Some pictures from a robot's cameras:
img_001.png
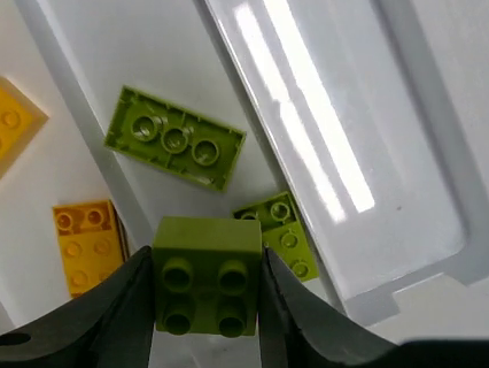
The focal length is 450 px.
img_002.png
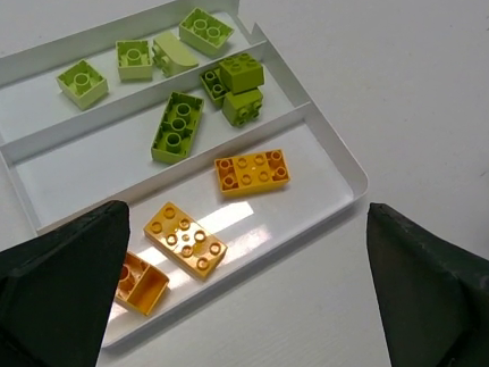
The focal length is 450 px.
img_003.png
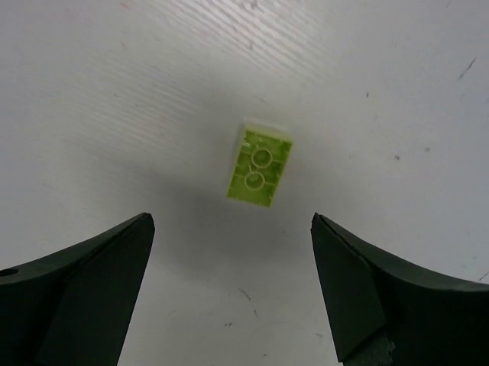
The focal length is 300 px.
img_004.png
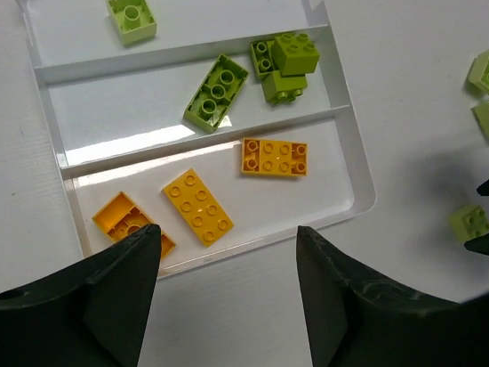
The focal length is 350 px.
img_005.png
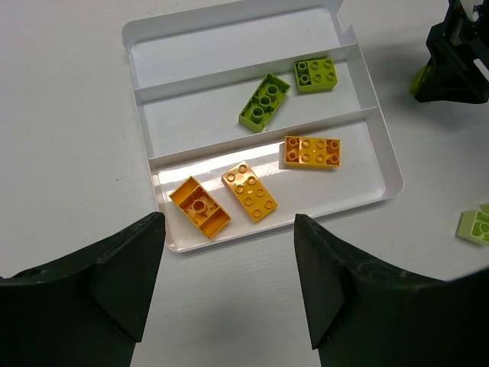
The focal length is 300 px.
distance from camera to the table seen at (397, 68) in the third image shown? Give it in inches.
7.7 inches from the camera.
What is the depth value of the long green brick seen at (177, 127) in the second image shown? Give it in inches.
Maybe 16.4 inches.
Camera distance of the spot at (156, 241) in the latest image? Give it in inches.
5.3 inches or so.
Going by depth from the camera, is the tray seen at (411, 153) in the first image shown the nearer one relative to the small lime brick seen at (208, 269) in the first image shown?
no
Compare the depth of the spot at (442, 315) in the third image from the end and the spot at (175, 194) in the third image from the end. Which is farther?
I think the spot at (175, 194) in the third image from the end.
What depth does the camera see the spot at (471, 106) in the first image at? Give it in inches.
Somewhere near 9.3 inches.
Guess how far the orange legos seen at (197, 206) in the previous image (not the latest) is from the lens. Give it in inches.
Estimated at 11.9 inches.
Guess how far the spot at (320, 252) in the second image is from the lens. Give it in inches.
Estimated at 15.8 inches.
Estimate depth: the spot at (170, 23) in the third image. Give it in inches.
7.1 inches or so.
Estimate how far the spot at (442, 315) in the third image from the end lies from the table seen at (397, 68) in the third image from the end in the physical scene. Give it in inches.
It comes to 7.3 inches.
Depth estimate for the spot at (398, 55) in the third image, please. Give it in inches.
Estimated at 7.6 inches.
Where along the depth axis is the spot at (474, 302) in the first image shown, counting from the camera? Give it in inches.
Roughly 9.9 inches from the viewpoint.
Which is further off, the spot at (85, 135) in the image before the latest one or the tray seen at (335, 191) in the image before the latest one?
the tray seen at (335, 191) in the image before the latest one
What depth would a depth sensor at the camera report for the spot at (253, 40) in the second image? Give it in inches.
Roughly 18.4 inches.
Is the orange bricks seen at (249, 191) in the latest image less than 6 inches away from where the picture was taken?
no
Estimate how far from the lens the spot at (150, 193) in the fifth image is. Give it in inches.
Somewhere near 13.5 inches.
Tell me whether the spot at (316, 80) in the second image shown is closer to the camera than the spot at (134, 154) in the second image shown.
no
